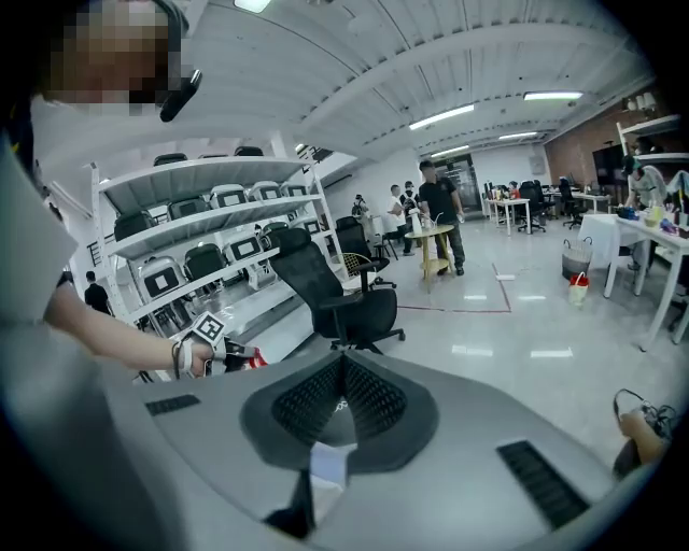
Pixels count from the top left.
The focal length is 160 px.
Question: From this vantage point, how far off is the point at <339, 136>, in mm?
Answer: 2774mm.

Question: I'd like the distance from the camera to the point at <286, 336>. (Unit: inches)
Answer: 61.4in.

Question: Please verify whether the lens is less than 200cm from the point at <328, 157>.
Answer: No.

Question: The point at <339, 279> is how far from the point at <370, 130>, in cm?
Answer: 331.2cm.

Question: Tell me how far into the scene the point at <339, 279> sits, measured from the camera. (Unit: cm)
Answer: 195.2cm.

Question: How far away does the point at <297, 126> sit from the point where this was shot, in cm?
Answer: 200.1cm.

